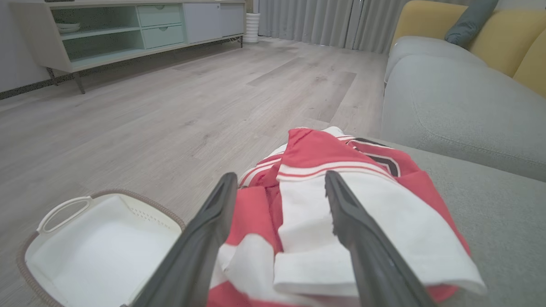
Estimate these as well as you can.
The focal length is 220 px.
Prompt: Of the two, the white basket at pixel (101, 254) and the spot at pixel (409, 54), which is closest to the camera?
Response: The white basket at pixel (101, 254) sits closer.

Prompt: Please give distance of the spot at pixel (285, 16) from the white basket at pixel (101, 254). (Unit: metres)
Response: Around 3.839m, point to point.

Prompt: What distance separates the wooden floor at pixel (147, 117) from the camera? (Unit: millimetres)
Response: About 1199mm from the camera.

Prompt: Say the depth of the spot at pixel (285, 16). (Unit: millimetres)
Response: Roughly 3472mm from the viewpoint.

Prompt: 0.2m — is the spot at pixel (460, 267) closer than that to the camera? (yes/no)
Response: yes

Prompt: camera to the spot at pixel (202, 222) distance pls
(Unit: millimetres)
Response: Close to 75mm.

